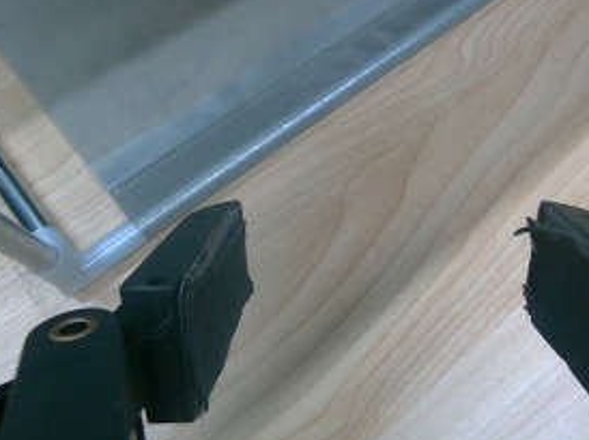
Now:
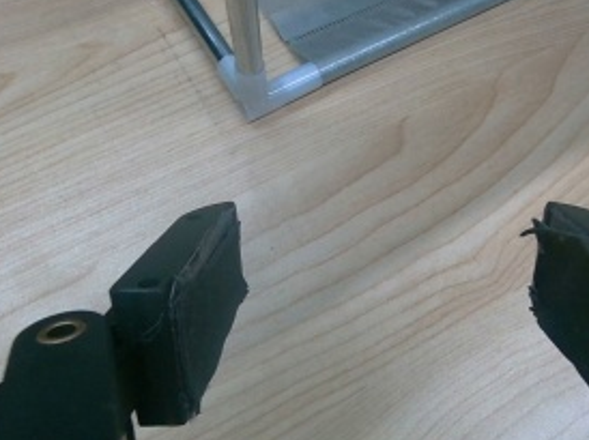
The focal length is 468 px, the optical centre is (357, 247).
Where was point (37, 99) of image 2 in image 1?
out of view
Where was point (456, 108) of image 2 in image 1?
[300, 237]
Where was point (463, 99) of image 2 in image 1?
[306, 225]
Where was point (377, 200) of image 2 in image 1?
hidden
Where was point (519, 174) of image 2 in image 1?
[370, 304]
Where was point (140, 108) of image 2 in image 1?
out of view
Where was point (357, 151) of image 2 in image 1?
hidden
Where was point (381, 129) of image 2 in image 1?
hidden
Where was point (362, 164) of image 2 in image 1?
hidden
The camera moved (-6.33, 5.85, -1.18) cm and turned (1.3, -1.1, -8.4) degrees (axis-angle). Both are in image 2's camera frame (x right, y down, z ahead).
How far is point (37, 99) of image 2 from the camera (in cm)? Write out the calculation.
Match in image 1: out of view, so can't triangulate
Depth by eye ≈ 18.7 cm
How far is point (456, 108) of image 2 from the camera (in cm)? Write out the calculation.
Match in image 1: (300, 237)
Lens distortion: small
Without the rotation = (300, 237) rotated by (-1.3, 1.1, 8.4) degrees = (310, 240)
Shift in x = 310 − 456 = -146 px
Pixels from centre = 310 − 357 = -47 px
Depth = (focal length × move right − pixels from centre × move ahead) / shift = (468 × (-6.33) − (-47) × (-1.18)) / (-146) = (-2962.44 − 55.46) / (-146) = -3017.9 / (-146) = 20.7 cm
